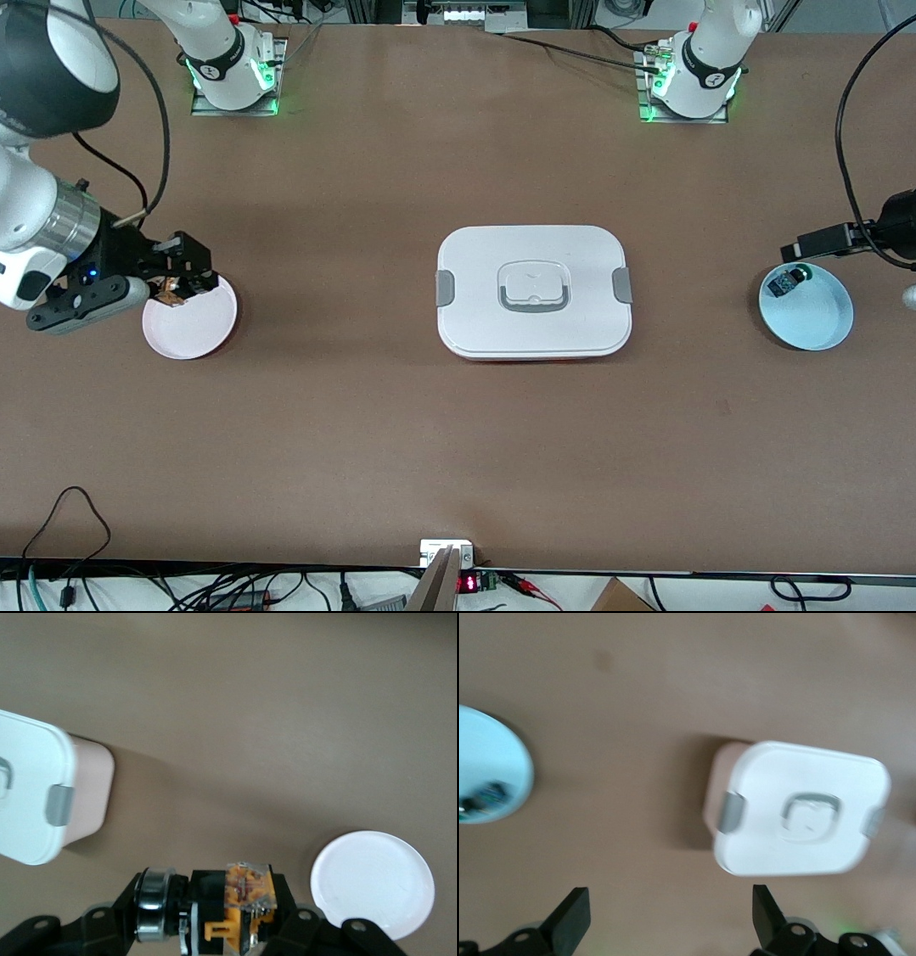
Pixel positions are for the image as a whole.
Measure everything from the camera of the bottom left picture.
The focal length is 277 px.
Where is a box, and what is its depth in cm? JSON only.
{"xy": [32, 801], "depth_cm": 44.5}
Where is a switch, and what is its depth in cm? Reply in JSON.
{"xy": [246, 899], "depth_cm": 12.2}
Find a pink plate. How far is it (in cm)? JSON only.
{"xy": [372, 883], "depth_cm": 46.2}
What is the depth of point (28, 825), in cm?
45.0
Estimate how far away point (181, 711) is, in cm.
54.0
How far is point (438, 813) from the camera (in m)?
0.436
